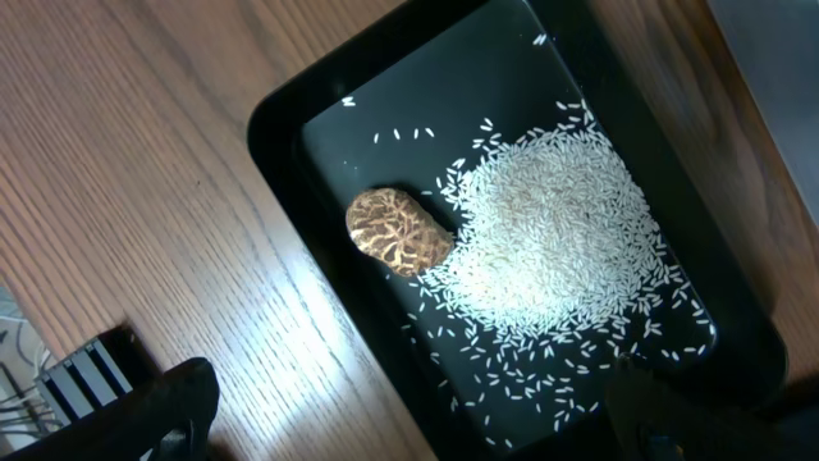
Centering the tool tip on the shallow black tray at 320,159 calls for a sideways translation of 6cm left.
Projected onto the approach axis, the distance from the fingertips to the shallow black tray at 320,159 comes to 18cm.
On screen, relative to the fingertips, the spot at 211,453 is lower.
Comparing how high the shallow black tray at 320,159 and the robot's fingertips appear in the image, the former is higher.
